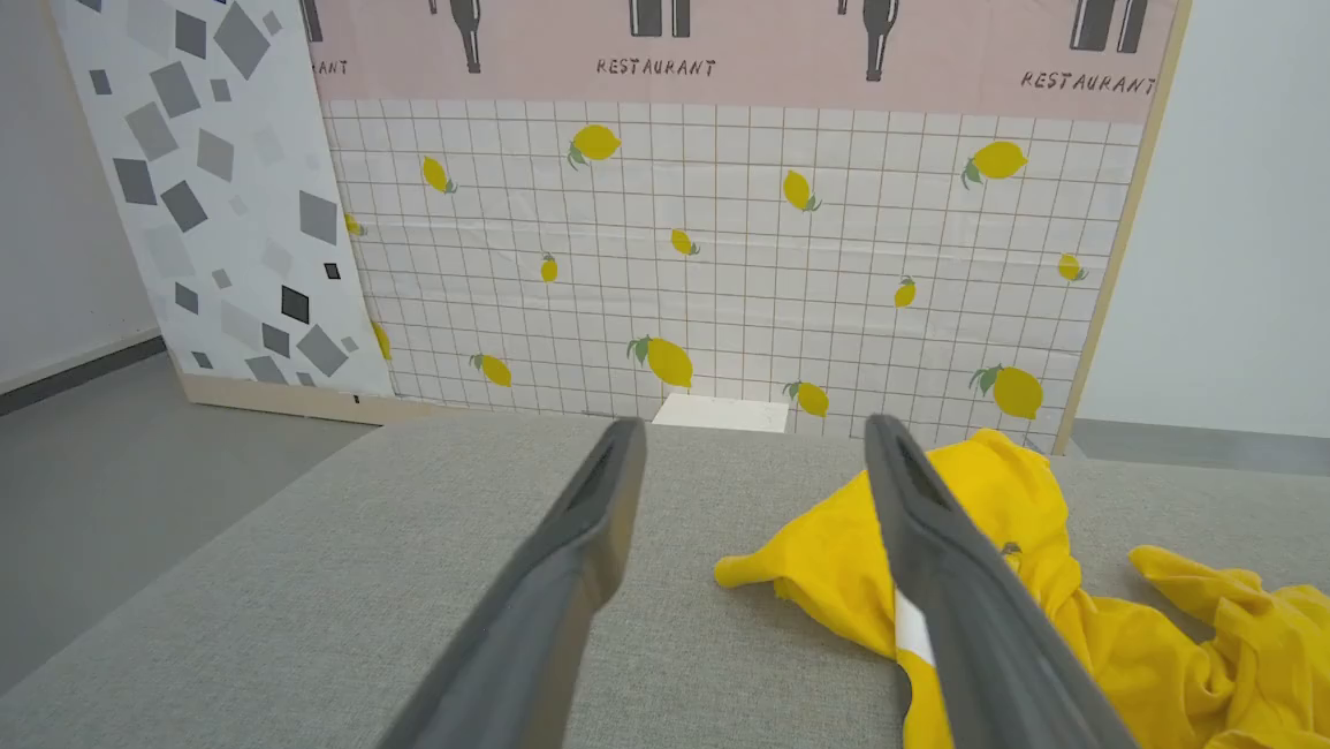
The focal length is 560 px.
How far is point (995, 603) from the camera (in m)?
0.07
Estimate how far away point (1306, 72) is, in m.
0.79
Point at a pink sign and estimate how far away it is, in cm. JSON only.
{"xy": [1036, 59], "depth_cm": 72.1}
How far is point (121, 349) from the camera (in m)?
1.34
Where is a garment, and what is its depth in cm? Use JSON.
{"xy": [1282, 741], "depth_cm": 19.3}
